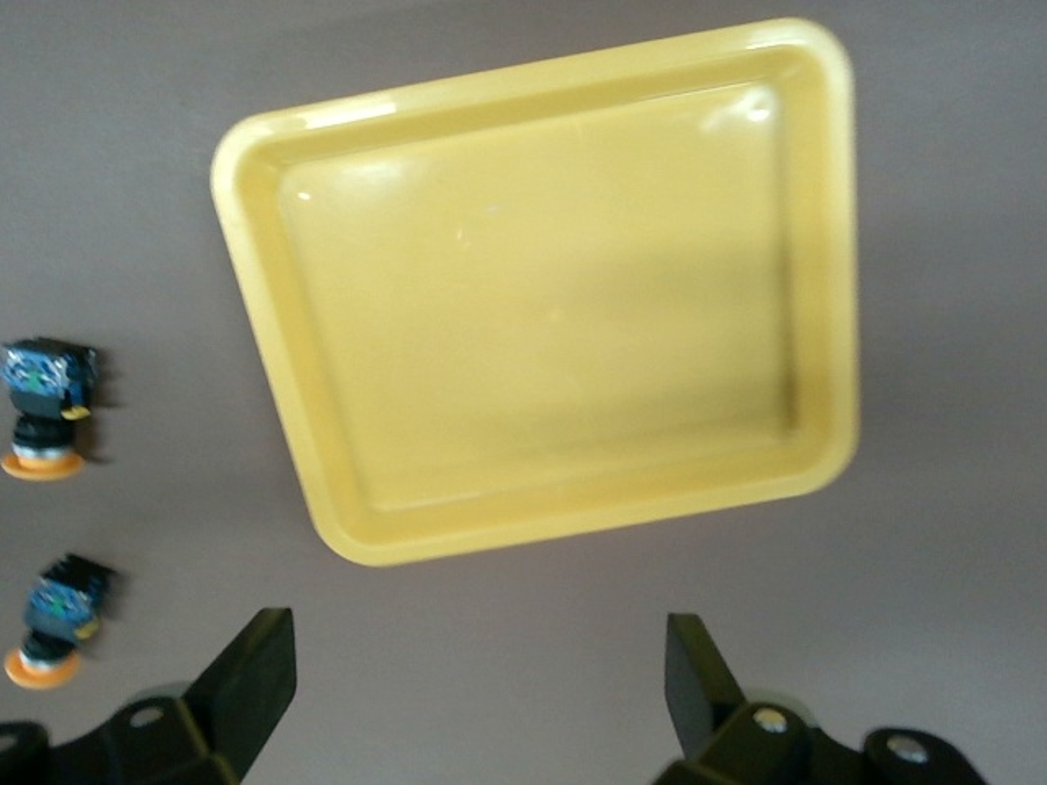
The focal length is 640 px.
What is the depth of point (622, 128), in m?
0.351
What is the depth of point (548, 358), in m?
0.389
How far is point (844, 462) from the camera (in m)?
0.387
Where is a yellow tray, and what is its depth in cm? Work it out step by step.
Pixel: (547, 290)
Opposite edges: (260, 352), (852, 244)
Apparent span = √((852 - 260)² + (352 - 244)²) = 602 px
Real span ≈ 33.4 cm
Depth = focal length · real span / apparent span = 640 · 33.4 / 602 = 35.5 cm
